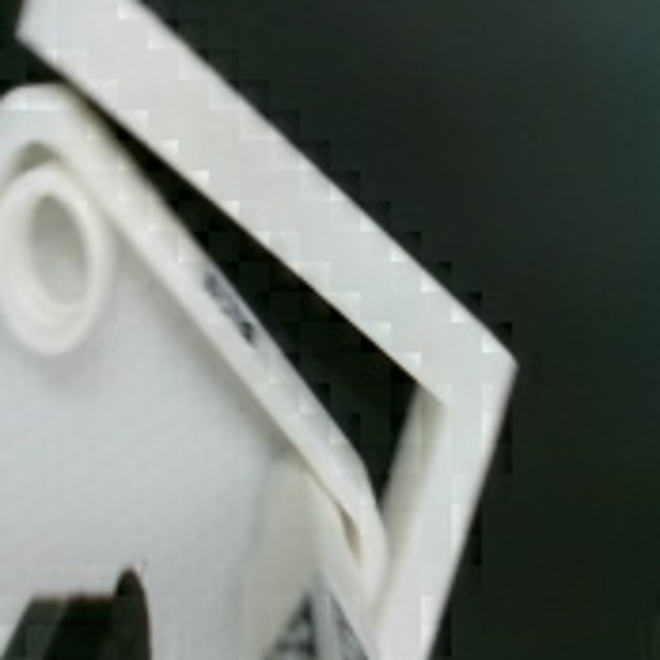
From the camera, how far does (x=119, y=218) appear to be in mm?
204

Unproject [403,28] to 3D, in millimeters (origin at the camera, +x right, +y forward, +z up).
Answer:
(29, 229, 65)

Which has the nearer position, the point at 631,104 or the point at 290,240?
the point at 290,240

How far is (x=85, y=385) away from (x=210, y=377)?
0.147ft

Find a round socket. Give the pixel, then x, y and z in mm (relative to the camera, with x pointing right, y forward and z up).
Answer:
[51,259], at (-96, 215, 14)

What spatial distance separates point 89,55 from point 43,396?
77 mm

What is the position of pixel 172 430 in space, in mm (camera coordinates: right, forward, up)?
(-60, 235, -22)

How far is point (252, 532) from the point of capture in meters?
0.244

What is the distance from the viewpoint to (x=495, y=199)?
242 mm

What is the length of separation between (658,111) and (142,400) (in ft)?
0.725

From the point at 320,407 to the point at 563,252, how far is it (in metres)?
0.109

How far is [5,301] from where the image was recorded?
0.204 m

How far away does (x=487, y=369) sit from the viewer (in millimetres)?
220

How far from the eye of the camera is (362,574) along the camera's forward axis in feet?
0.725

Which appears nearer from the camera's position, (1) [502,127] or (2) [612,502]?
(1) [502,127]

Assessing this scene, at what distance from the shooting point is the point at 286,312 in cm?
23.6

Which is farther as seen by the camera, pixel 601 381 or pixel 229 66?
pixel 601 381

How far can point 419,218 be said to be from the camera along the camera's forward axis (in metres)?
0.239
